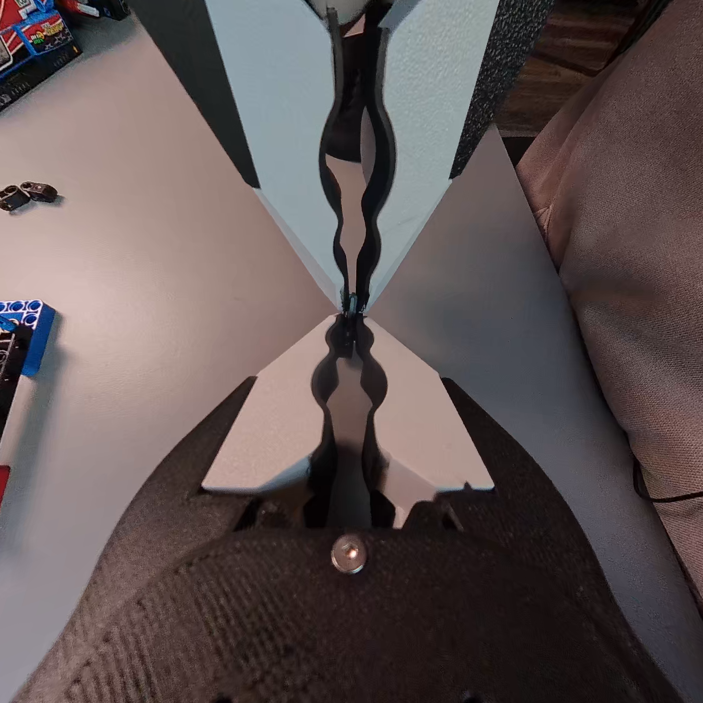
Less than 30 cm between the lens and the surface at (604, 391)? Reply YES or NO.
YES.
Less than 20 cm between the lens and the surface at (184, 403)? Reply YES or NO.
YES.
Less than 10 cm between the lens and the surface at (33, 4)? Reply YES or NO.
NO.
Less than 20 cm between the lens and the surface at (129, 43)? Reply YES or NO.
NO.
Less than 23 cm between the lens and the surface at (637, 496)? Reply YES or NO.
YES.
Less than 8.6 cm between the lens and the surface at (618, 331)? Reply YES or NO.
NO.
